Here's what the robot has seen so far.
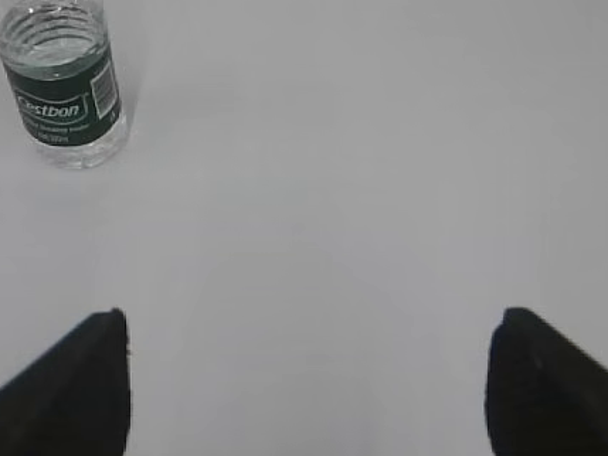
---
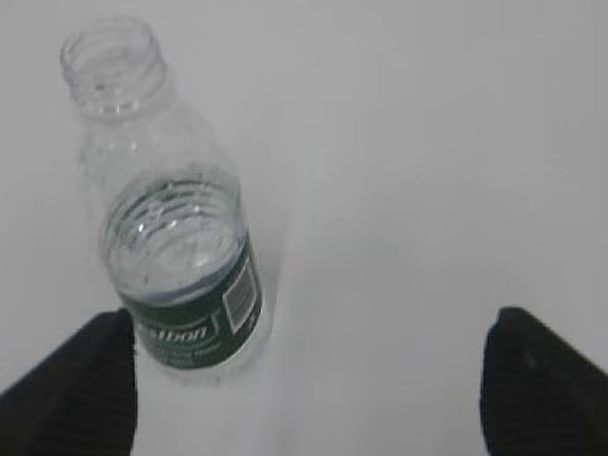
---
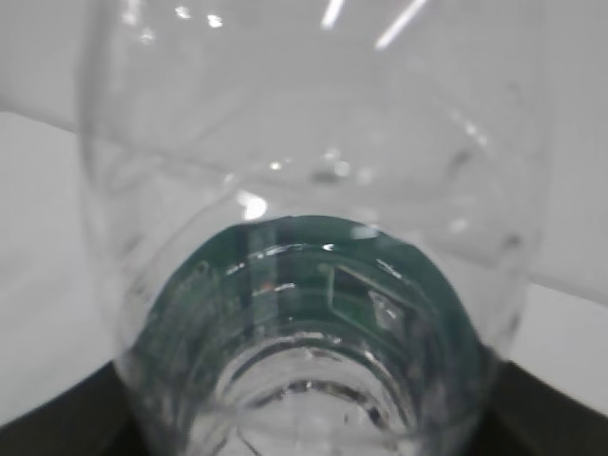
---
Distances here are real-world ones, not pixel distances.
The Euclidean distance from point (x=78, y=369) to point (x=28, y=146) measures 44 cm.
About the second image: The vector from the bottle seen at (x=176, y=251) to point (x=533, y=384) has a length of 18 cm.
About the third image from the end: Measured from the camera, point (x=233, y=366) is 37 cm away.
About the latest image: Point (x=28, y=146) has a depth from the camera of 70 cm.
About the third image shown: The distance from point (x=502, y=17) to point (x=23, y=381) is 50 cm.
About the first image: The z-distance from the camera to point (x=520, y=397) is 10 cm.
